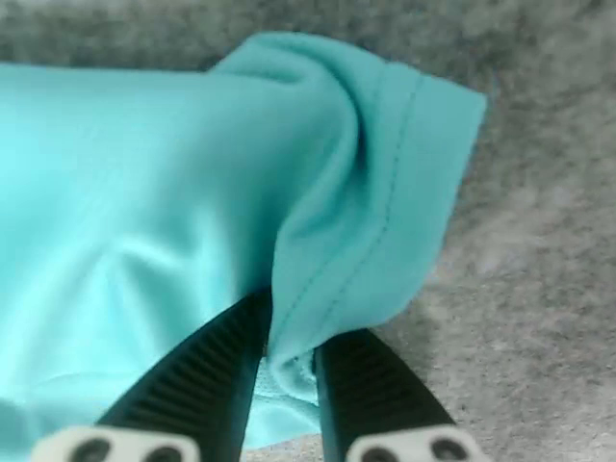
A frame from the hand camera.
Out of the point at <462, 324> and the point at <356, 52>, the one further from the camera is the point at <462, 324>.
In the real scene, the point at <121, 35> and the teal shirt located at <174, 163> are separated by 27 mm, point to point.
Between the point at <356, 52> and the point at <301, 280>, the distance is 57 mm.
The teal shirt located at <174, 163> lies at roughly 97 mm from the camera.
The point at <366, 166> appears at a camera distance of 97 mm.
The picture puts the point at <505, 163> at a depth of 99 mm.
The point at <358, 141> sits 94 mm from the camera.
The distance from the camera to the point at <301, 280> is 114 mm.
